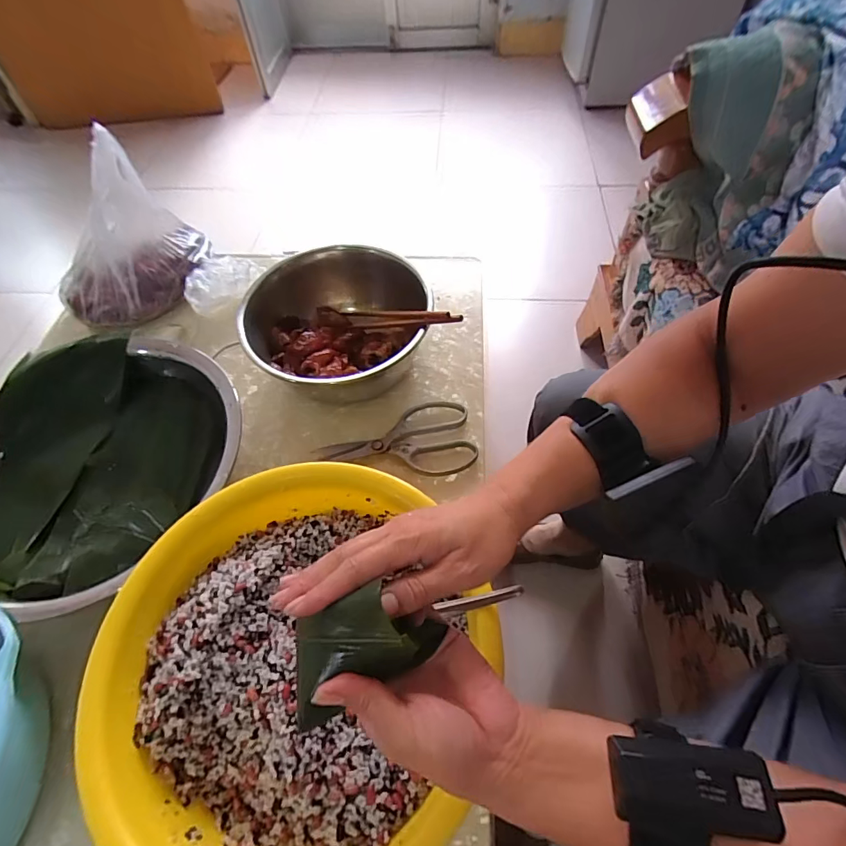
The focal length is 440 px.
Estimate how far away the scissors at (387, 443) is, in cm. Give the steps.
Opposite edges: (317, 457), (467, 412)
Actual size across the view ≈ 20.1 cm
Size in the image = √((467 − 317)² + (457 − 412)²) = 157 px
Depth = focal length × actual size / size in the image = 440 × 20.1 / 157 = 56.3 cm
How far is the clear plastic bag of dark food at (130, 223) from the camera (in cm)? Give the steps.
Opposite edges: (98, 122), (98, 331)
Actual size across the view ≈ 31.1 cm
Size in the image = 331 − 122 = 209 px
Depth = focal length × actual size / size in the image = 440 × 31.1 / 209 = 65.5 cm
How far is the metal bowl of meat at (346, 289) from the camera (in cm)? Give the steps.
Opposite edges: (236, 328), (426, 330)
Actual size across the view ≈ 26.3 cm
Size in the image = √((426 − 236)² + (330 − 328)²) = 190 px
Depth = focal length × actual size / size in the image = 440 × 26.3 / 190 = 60.9 cm
